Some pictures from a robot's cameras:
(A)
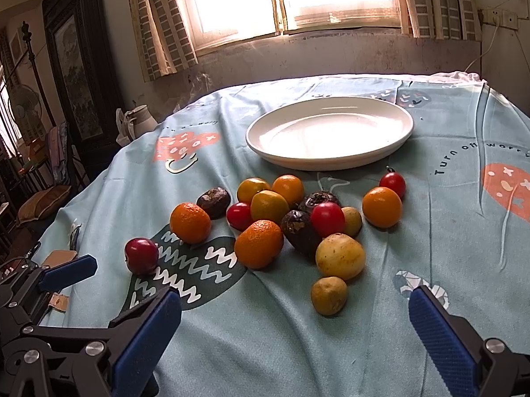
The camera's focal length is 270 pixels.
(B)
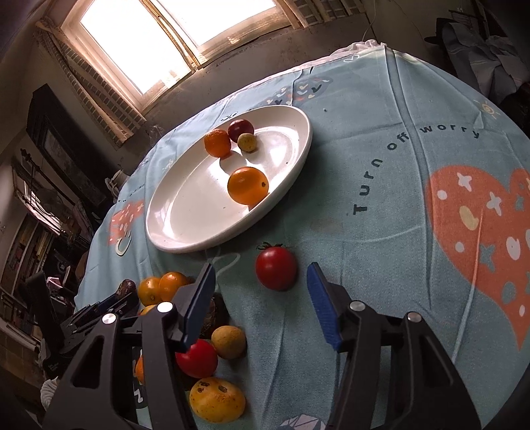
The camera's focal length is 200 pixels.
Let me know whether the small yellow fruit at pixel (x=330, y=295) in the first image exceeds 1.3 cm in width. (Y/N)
Y.
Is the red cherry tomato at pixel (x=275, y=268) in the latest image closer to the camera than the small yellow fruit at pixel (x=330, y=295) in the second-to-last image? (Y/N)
Y.
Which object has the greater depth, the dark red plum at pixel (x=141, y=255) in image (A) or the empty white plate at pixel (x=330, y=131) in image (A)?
The empty white plate.
